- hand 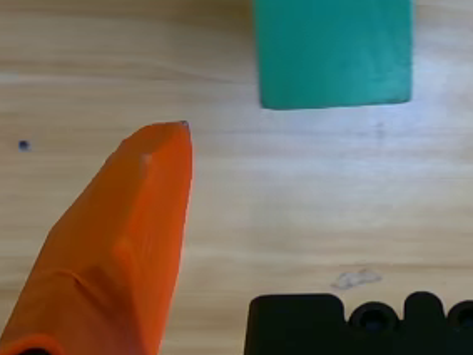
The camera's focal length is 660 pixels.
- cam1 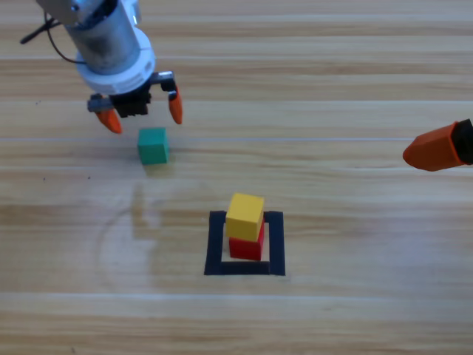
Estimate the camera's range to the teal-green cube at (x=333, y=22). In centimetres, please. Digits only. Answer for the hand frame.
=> 15.8
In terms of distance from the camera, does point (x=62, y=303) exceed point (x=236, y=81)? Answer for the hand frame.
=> No.
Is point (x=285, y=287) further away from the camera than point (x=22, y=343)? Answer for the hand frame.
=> Yes.
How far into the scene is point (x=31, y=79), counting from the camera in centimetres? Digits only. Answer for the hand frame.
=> 21.1
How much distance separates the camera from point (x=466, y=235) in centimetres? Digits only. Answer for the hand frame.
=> 23.1
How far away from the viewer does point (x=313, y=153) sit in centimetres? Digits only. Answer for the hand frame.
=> 21.9
